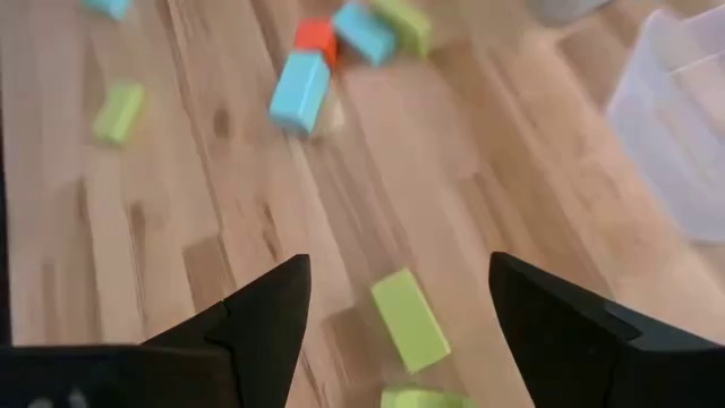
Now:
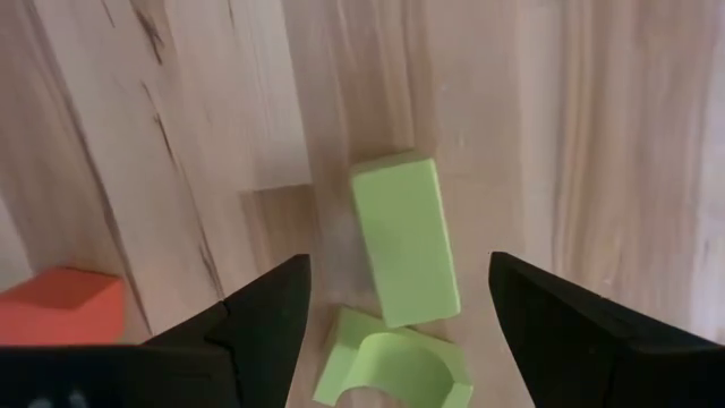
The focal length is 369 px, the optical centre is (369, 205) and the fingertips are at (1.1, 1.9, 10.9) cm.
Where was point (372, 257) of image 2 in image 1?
[392, 332]
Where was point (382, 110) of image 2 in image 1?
[383, 252]
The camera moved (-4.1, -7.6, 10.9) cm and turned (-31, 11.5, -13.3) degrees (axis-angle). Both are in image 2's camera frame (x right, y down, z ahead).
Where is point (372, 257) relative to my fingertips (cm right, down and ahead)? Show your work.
Same point in image 1: (392, 332)
Lens distortion: small
With the camera's turn undone = (392, 332) rotated by (31, -11.5, 13.3) degrees = (311, 121)
Disparity in y = 121 − 257 = -136 px
Pixels from centre = 121 − 205 = -84 px
Depth = (focal length × move down − pixels from centre × move ahead) ÷ disparity = (369 × (-7.6) − (-84) × 10.9) ÷ (-136) = (-2804.4 − (-915.6)) ÷ (-136) = -1888.8 ÷ (-136) = 13.9 cm
Right of the camera = (x − centre x) × depth ÷ focal length = (372 − 369) × 13.9 ÷ 369 = 0.1 cm
Down from the camera = (y − centre y) × depth ÷ focal length = (257 − 205) × 13.9 ÷ 369 = 2.0 cm
Offset = (right, down, depth) − fingertips = (0.1, 2.0, 13.9) − (1.1, 1.9, 10.9) = (-1.0, 0.1, 3.0) cm
Between the fingers? no
